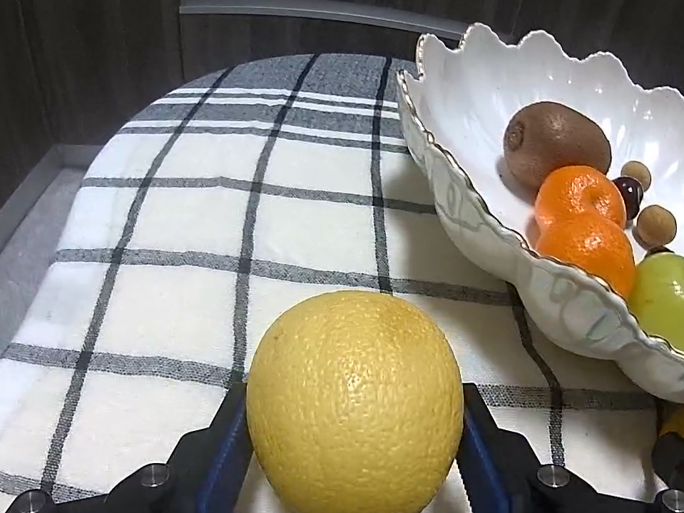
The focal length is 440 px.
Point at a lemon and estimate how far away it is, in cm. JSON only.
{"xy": [355, 402], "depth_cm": 8.8}
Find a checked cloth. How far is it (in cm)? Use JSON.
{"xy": [268, 186], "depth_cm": 22.3}
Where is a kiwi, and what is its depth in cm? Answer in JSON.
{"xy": [545, 138], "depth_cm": 20.3}
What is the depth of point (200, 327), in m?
0.164
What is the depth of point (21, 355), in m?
0.141
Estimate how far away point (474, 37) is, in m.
0.246
